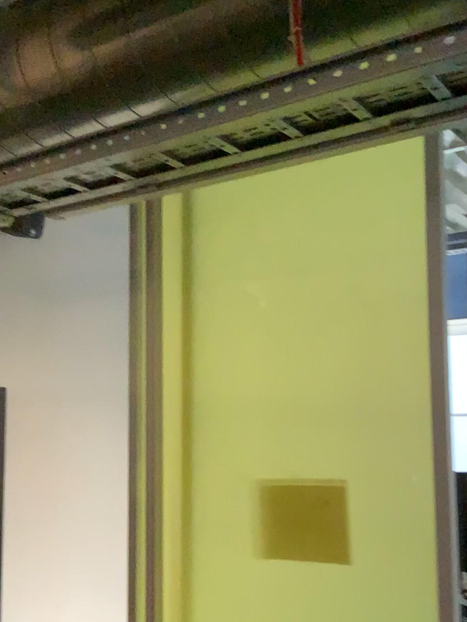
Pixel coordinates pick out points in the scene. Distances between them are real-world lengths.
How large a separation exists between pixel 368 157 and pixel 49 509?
2.32 metres

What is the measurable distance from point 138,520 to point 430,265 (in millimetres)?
1205

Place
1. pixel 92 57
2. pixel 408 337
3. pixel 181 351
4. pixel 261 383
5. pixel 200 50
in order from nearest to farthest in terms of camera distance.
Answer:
pixel 200 50 → pixel 92 57 → pixel 408 337 → pixel 261 383 → pixel 181 351

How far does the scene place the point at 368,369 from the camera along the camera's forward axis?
207 cm

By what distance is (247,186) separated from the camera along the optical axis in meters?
2.35

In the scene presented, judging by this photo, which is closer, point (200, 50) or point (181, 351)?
point (200, 50)

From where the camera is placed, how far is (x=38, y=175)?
6.09 feet

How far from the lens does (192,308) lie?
242 centimetres

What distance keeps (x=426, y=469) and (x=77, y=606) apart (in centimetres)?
225

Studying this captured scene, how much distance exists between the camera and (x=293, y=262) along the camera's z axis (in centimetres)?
224

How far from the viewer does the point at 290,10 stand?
61.7 inches

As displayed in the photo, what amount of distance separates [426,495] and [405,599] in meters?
0.28

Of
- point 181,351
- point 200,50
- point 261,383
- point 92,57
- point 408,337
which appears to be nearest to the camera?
point 200,50

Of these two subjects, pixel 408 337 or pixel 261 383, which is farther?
pixel 261 383

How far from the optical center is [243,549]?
2.22 m

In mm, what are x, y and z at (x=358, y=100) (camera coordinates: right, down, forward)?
(234, -395, 1469)

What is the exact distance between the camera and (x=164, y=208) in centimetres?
250

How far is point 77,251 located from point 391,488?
2.22 meters

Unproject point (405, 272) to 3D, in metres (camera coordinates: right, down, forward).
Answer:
(0.45, -0.10, 2.05)

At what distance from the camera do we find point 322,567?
2.07m

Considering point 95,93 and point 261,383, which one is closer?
point 95,93

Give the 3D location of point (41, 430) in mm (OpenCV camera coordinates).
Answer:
(-912, 570, 3577)

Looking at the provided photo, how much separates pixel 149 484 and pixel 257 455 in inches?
16.1
